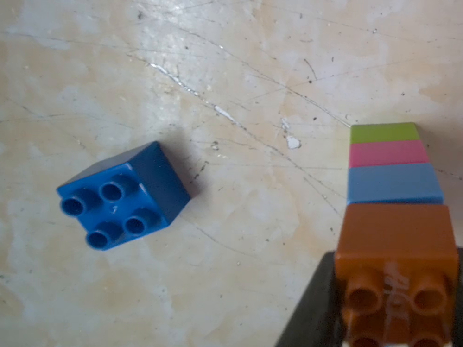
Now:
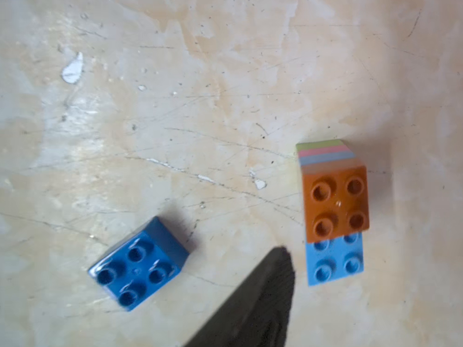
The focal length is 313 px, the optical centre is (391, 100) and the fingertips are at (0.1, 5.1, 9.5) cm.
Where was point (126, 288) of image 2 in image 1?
[100, 225]
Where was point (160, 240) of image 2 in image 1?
[154, 175]
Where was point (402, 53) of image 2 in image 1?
out of view
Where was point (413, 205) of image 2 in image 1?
out of view
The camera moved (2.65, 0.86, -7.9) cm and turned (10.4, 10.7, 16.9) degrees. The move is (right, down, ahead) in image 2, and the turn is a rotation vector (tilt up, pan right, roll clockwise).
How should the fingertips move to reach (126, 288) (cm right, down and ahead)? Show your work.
Match in image 1: (100, 225)
Lens distortion: small
With the camera's turn undone = (100, 225) rotated by (-10.4, -10.7, -16.9) degrees = (-8, 465)
Shift in y = 465 - 288 = 177 px
Pixels from centre = 465 - 100 = 365 px
Depth = (focal length * move down - pixels from centre * move ahead) / shift = (313 * 0.86 - 365 * (-7.9)) / 177 = (269.18 - (-2883.5)) / 177 = 3152.68 / 177 = 17.8 cm
Right of the camera ~ -15.1 cm
Down from the camera ~ 10.0 cm
From the fingertips = (right, down, depth) - fingertips = (-15.1, 10.0, 17.8) - (0.1, 5.1, 9.5) = (-15.2, 4.9, 8.3) cm
Between the fingers? no
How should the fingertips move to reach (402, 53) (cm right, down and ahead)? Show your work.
Match in image 1: out of view, so can't triangulate
Depth ~ 24.4 cm
Right of the camera ~ 0.8 cm
Down from the camera ~ -3.4 cm
From the fingertips = (right, down, depth) - fingertips = (0.8, -3.4, 24.4) - (0.1, 5.1, 9.5) = (0.7, -8.5, 14.9) cm
Between the fingers? no
